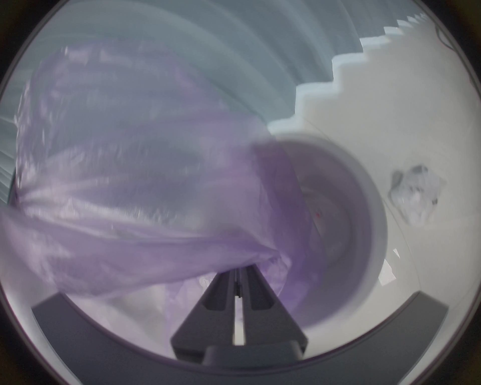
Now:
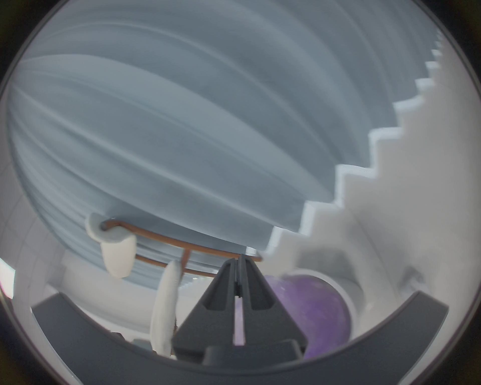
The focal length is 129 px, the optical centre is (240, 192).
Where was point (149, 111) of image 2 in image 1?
out of view
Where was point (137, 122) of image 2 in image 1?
out of view
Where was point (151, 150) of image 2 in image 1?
out of view
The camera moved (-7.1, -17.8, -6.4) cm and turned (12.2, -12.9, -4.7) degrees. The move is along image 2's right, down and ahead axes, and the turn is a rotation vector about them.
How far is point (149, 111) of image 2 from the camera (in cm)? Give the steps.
Match in image 1: out of view, so can't triangulate
Estimated depth ≈ 24.9 cm
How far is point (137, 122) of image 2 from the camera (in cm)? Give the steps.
Match in image 1: out of view, so can't triangulate
Estimated depth ≈ 24.1 cm
